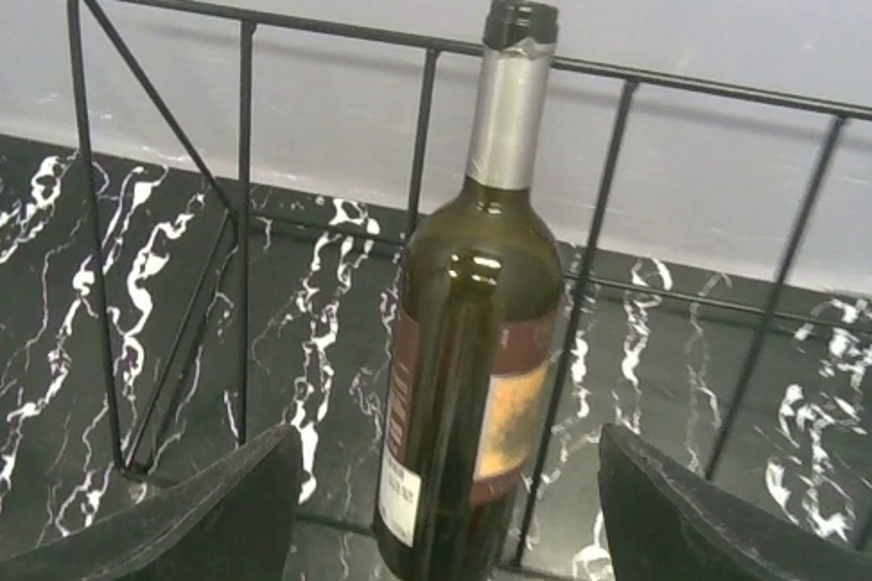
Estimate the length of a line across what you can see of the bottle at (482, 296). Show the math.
Actual size ≈ 7.3 cm
Opposite edges: (399, 288), (563, 305)
Apparent size = sqrt((563 - 399)^2 + (305 - 288)^2) = 165 px
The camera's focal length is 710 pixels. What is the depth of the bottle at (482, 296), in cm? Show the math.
Distance from the camera = focal length * actual size / apparent size = 710 * 7.3 / 165 = 31.4 cm
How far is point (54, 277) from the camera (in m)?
0.504
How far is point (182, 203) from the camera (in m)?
0.518
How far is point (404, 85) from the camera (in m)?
0.400
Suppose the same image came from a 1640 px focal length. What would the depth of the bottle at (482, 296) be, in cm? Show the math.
Distance from the camera = focal length * actual size / apparent size = 1640 * 7.3 / 165 = 72.6 cm
